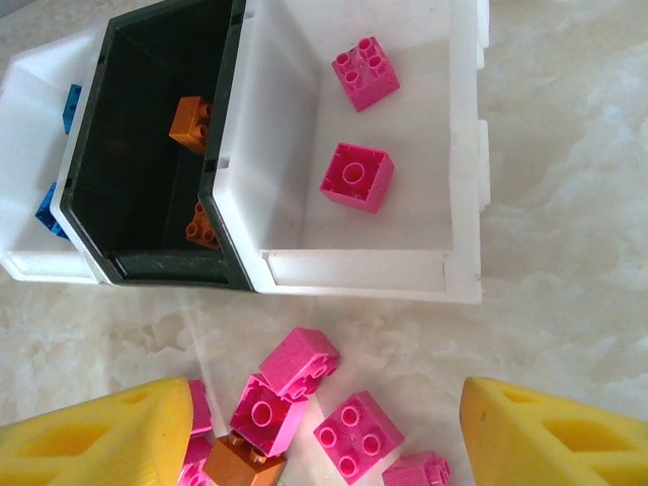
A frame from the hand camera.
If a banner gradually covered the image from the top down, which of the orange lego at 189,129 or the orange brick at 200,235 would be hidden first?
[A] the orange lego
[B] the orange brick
A
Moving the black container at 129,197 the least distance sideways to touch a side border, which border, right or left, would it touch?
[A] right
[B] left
B
